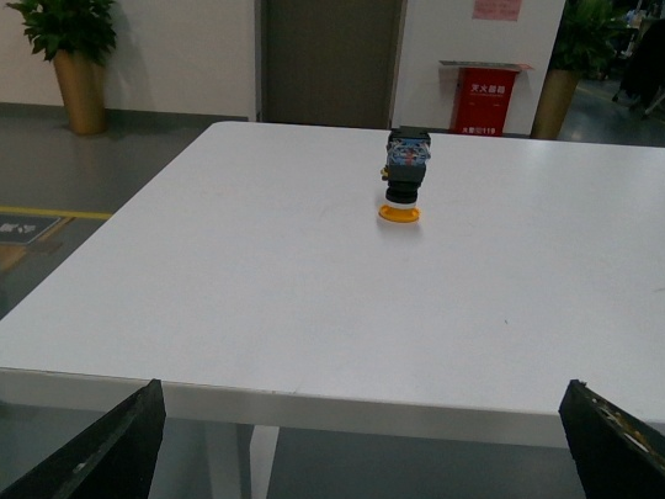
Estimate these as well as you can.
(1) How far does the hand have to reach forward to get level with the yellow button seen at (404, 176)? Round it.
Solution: 37 centimetres
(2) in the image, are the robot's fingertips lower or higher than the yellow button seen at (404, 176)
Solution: lower
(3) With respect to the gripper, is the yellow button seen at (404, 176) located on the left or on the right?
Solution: right
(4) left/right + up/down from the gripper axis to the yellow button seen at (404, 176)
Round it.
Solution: 7 centimetres right, 6 centimetres down
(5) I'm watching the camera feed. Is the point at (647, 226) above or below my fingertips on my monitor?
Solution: above
